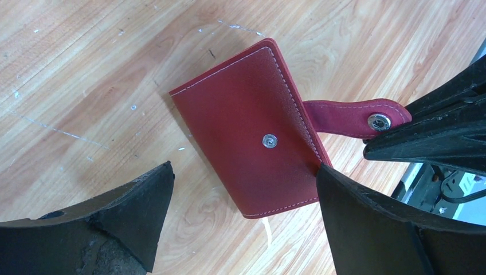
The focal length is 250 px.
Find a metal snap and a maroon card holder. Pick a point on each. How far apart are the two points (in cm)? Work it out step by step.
Metal snap: pixel (379, 120), depth: about 10.8 cm
Maroon card holder: pixel (250, 120), depth: about 14.3 cm
Gap across the image: about 5.6 cm
Depth gap = 14.3 - 10.8 = 3.5 cm
Distance = sqrt(gap across the image^2 + depth gap^2) = sqrt(5.6^2 + 3.5^2) = 6.6 cm
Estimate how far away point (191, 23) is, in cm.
16.7
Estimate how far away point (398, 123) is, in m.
0.10
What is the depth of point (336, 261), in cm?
11.7
